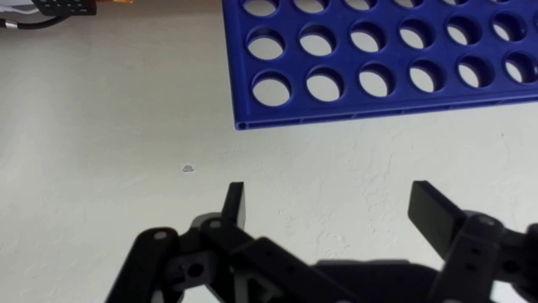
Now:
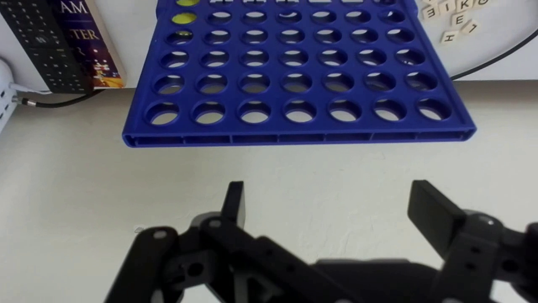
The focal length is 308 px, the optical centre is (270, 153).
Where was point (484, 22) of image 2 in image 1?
out of view
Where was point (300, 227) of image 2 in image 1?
[344, 154]
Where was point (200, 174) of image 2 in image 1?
hidden
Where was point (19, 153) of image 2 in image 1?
[17, 89]
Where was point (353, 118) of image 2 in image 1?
[477, 80]
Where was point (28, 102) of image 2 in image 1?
[7, 23]
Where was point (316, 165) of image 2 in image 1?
hidden
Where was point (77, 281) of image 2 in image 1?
[138, 224]
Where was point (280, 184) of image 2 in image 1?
hidden
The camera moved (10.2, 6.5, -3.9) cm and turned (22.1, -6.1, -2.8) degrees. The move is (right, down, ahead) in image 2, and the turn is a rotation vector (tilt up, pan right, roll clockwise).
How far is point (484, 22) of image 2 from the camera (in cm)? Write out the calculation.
In image 1: out of view, so can't triangulate
Depth ≈ 42.4 cm
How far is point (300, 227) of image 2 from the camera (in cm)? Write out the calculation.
In image 1: (344, 154)
Lens distortion: small
Without the rotation = (344, 154) rotated by (-22.1, 6.1, 2.8) degrees = (385, 287)
Shift in x = 385 − 300 = 85 px
Pixels from centre = 385 − 270 = 115 px
Depth = (focal length × move right − pixels from centre × move ahead) / shift = (308 × 10.2 − 115 × (-3.9)) / 85 = (3141.6 − (-448.5)) / 85 = 3590.1 / 85 = 42.2 cm
